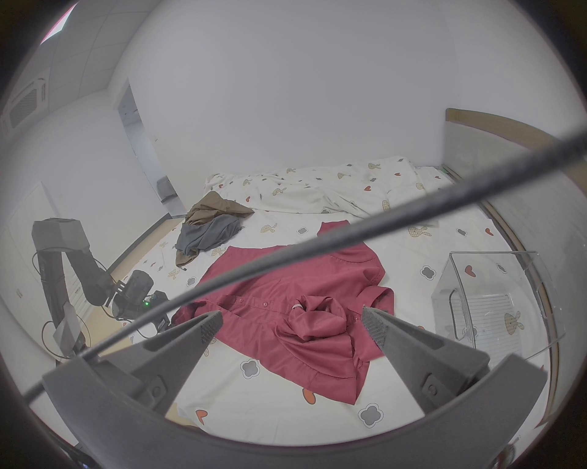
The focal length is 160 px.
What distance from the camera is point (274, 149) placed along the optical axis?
1142 mm

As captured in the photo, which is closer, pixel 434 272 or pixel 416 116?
pixel 434 272

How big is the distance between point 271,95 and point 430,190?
1175 millimetres

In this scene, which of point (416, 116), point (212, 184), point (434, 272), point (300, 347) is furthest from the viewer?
point (212, 184)

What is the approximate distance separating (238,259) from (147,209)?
3.321 meters

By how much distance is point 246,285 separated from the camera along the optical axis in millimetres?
478

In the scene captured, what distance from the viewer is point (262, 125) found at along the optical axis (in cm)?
104.8

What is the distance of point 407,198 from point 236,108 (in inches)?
52.78

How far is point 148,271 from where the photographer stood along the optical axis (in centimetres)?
70.9

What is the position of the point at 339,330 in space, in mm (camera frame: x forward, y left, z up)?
(287, -95, -196)

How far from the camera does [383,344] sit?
0.216ft

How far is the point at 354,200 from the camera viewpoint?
63.1 cm

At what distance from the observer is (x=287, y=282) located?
0.444m

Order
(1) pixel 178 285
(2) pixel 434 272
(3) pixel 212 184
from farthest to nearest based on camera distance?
(3) pixel 212 184
(1) pixel 178 285
(2) pixel 434 272

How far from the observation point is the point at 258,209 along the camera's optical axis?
0.932m

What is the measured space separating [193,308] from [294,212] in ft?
1.960

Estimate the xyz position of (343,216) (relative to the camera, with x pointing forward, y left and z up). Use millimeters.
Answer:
(658, -216, 76)

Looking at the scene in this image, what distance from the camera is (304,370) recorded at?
253mm

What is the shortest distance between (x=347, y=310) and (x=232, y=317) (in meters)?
0.299

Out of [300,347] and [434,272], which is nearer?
[300,347]

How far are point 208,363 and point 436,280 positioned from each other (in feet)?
2.105

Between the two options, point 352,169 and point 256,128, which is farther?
point 256,128

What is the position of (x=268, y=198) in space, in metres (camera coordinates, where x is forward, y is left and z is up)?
(0.904, 0.141, 0.210)
